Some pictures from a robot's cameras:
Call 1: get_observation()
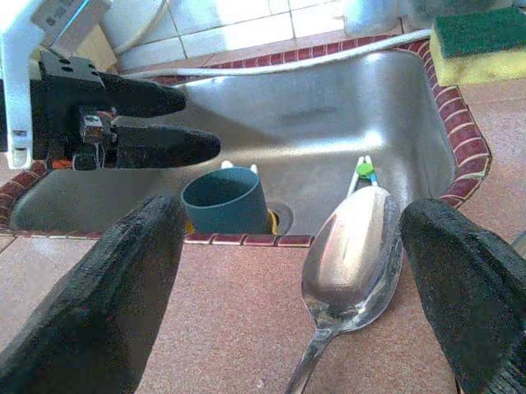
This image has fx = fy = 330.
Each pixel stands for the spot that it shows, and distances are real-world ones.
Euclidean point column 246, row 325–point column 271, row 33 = 46.2 centimetres
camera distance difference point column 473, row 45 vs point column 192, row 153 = 5.4 centimetres
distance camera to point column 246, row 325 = 14.8 centimetres
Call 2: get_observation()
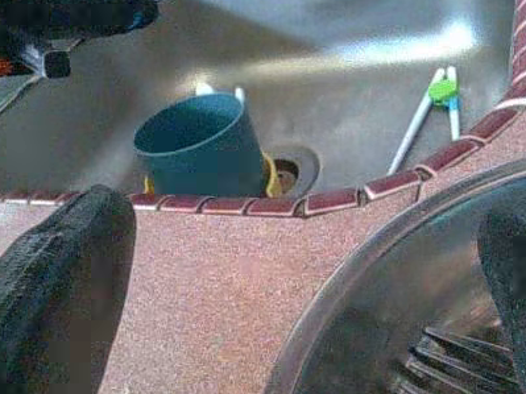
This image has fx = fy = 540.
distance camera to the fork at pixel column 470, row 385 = 11.7 centimetres
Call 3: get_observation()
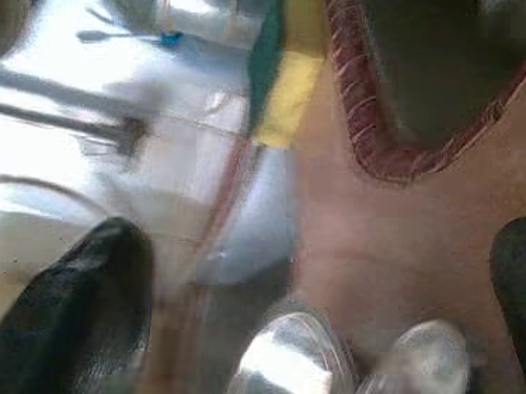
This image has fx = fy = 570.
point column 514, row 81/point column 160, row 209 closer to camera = point column 514, row 81
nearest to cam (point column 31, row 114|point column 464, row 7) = point column 464, row 7
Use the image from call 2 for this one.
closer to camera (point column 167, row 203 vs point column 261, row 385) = point column 261, row 385
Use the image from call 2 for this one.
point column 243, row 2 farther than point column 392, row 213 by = 33.4 centimetres
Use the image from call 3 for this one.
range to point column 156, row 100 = 60.3 centimetres
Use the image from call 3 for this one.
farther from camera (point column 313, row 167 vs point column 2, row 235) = point column 2, row 235
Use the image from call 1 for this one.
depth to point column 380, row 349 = 12.5 centimetres
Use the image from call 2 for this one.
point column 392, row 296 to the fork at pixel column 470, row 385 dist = 2.5 centimetres
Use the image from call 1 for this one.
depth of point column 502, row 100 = 23.5 centimetres
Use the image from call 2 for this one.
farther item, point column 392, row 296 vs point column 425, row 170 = point column 425, row 170
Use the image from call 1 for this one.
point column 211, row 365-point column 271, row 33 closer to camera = point column 211, row 365
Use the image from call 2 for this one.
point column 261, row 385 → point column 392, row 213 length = 6.4 centimetres
